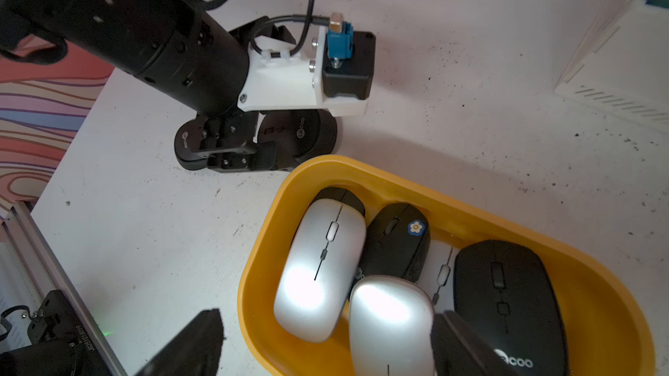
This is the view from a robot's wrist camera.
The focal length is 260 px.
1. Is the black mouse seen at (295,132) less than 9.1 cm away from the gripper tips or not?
No.
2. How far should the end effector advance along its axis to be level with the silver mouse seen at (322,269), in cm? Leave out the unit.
8.9
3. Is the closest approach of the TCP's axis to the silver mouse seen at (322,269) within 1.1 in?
No.
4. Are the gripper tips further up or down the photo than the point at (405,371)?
Up.
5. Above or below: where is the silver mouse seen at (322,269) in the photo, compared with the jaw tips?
Above.
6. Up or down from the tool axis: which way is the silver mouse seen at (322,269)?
down
